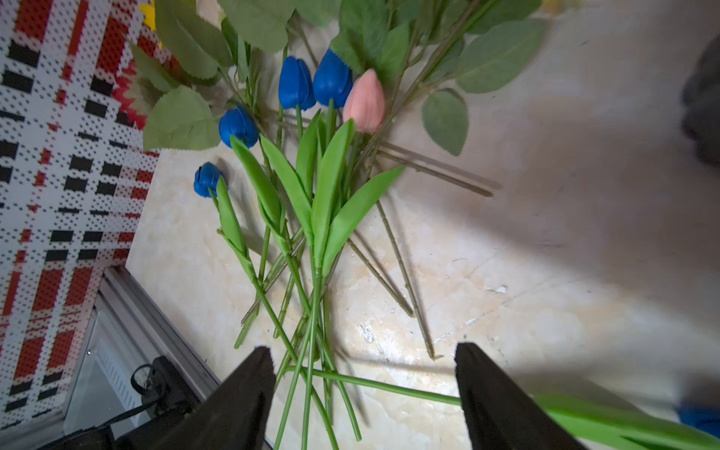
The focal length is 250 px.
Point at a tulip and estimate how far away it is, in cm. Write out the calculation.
Location: (363, 108)
Edges: (350, 92), (384, 110)
Apparent span = √((384 − 350)² + (110 − 92)²) = 38 px
Physical span ≈ 3.0 cm
Depth = focal length × physical span / apparent span = 250 × 3.0 / 38 = 19.7 cm
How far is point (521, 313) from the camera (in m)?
0.182
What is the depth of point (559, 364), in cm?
17.1
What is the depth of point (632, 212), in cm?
16.1
